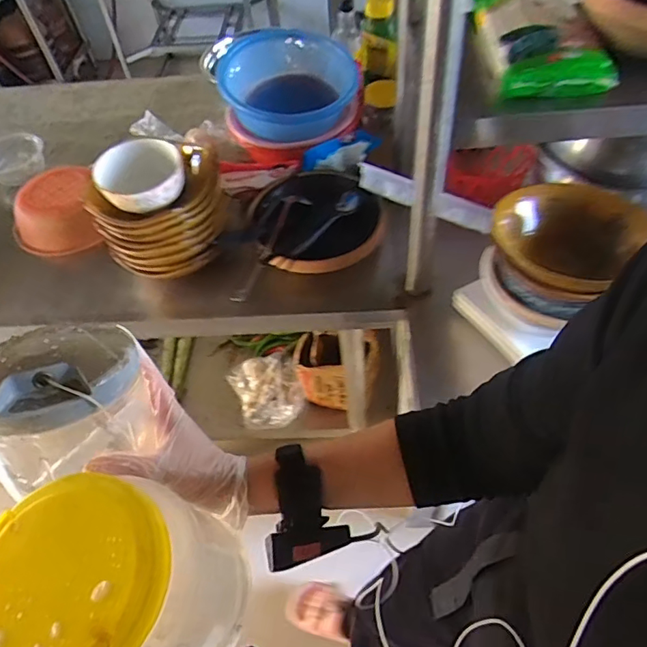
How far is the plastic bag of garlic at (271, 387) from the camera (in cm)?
135.7
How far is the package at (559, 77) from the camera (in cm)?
60.7
